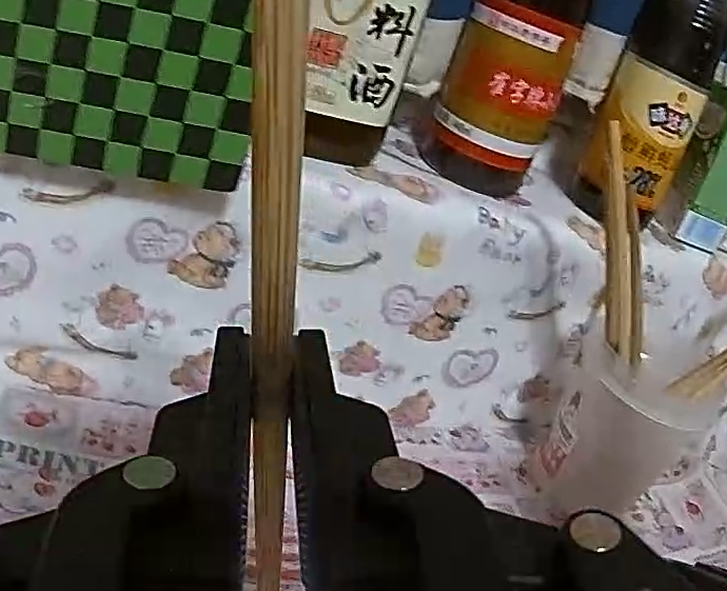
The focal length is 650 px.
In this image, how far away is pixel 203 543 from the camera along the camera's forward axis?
0.075 meters

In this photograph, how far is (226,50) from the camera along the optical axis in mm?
217

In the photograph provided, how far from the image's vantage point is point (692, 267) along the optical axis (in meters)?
0.403

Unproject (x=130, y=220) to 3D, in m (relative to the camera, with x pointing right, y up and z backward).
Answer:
(-0.102, 0.031, -0.270)

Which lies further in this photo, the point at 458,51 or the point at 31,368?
the point at 458,51

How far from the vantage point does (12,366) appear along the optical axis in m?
0.301

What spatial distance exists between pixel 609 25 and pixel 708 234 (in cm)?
16.5

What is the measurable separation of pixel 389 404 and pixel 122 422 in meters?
0.155

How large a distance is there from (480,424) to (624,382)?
0.116m

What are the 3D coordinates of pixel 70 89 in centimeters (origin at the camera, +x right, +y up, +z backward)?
(-10.6, 7.3, -20.8)

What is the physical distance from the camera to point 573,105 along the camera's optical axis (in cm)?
39.0

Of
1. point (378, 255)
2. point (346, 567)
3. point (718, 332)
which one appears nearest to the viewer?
point (346, 567)

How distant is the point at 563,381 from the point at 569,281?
86mm

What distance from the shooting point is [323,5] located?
0.269 metres

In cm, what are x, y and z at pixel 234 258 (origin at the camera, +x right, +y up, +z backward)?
(-6.0, 1.7, -29.9)

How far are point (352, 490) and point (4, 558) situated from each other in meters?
0.046

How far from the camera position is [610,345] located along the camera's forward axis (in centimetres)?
34.5

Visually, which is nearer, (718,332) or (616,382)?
(616,382)

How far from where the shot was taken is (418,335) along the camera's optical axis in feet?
1.179

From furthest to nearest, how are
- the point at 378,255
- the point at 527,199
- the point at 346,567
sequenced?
the point at 527,199 > the point at 378,255 > the point at 346,567

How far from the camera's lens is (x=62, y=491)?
0.268 m

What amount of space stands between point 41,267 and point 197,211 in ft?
0.256
